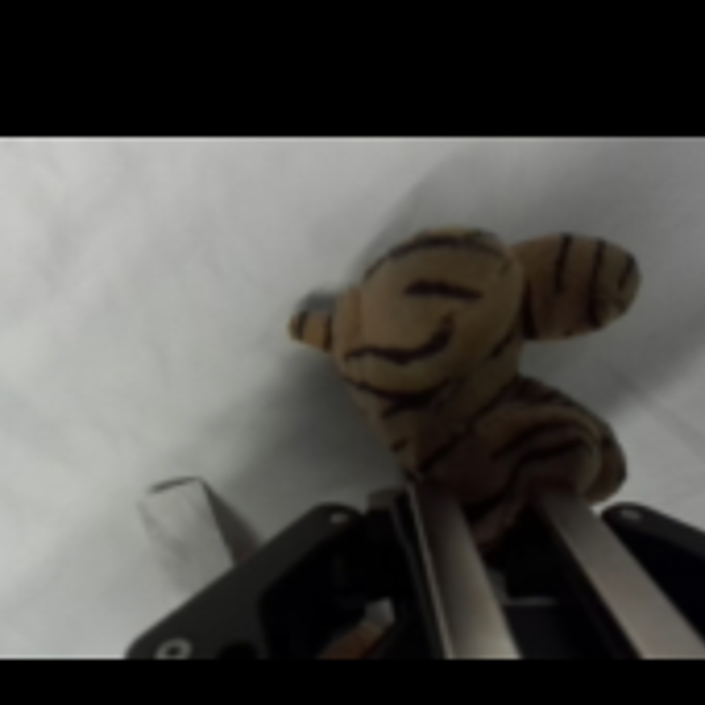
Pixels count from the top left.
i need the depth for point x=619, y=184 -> 19.1 centimeters.
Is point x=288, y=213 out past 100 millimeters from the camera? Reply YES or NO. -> YES.
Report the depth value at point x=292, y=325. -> 18.2 centimeters.
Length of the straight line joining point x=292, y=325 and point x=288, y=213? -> 4.2 centimeters.
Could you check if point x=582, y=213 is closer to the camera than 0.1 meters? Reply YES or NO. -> NO.
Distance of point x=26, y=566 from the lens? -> 20.7 centimeters.
